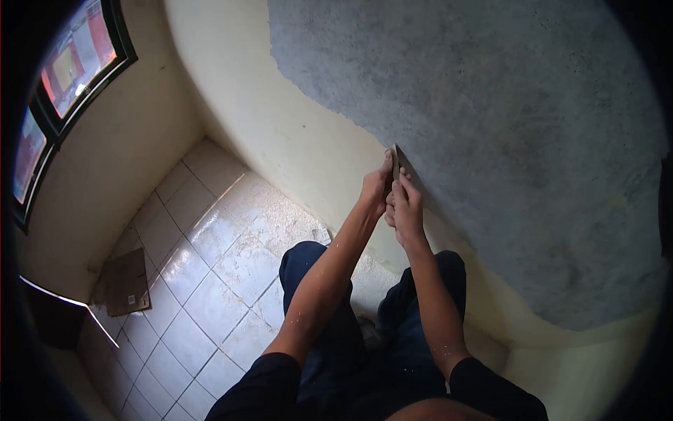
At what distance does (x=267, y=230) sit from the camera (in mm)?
1097

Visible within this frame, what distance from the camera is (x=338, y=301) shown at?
1.299 feet

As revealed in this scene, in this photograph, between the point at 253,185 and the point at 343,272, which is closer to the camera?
the point at 343,272

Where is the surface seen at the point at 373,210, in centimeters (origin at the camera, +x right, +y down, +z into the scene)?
(5.9, 0.3, 42.9)

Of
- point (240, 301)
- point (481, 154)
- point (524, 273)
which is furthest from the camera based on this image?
point (240, 301)

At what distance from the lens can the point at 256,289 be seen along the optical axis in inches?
37.89

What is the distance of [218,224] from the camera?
3.506 feet

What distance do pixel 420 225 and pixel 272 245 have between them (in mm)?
862

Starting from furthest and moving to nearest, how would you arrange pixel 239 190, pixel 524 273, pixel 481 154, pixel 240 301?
pixel 239 190
pixel 240 301
pixel 524 273
pixel 481 154

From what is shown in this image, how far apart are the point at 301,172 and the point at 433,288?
2.099ft

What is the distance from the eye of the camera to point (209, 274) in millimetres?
948

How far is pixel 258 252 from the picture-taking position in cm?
104.4

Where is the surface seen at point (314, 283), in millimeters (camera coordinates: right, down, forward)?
(-52, 133, 364)

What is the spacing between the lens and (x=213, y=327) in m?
0.835

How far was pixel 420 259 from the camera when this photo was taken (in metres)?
0.382

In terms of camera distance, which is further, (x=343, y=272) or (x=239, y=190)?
(x=239, y=190)

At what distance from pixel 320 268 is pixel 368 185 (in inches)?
7.71

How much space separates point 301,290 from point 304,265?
2.59 inches

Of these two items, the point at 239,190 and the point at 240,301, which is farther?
the point at 239,190

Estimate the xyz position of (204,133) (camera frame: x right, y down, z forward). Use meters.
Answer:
(-0.997, -0.536, 1.247)

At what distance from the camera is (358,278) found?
1045 millimetres

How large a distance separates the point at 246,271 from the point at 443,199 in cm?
96.7

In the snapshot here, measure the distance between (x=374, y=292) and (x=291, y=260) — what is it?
0.693 metres
